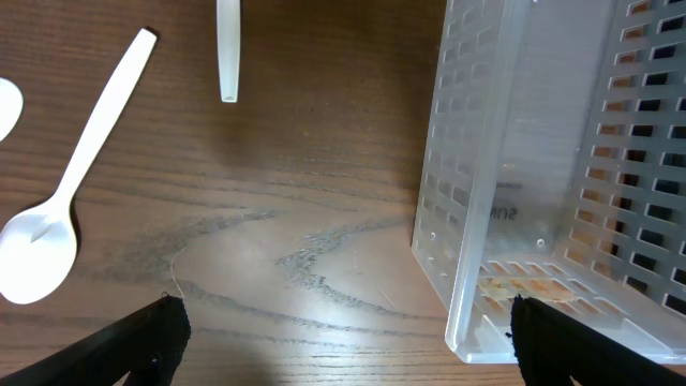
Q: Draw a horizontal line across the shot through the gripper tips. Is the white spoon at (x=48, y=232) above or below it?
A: In the shot, the white spoon at (x=48, y=232) is above the gripper tips.
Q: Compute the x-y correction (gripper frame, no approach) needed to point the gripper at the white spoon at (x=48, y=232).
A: You'd move 15.8 centimetres left and 2.7 centimetres down.
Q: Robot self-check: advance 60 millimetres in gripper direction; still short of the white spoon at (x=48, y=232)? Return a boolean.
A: true
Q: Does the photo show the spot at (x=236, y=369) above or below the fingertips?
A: In the photo, the spot at (x=236, y=369) is below the fingertips.
